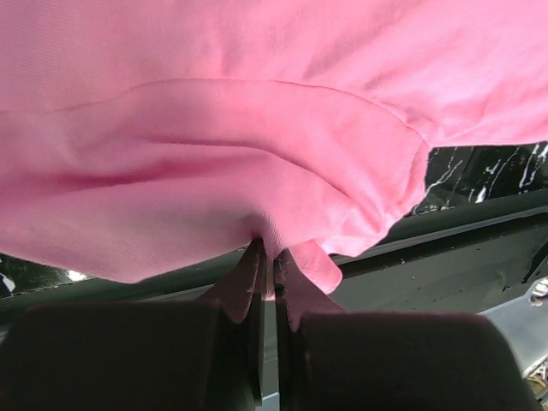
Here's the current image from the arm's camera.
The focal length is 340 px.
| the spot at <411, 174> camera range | 160 mm. |
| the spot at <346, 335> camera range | 42 mm. |
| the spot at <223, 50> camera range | 108 mm. |
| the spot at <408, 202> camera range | 172 mm. |
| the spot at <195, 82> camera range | 112 mm. |
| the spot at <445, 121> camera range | 167 mm. |
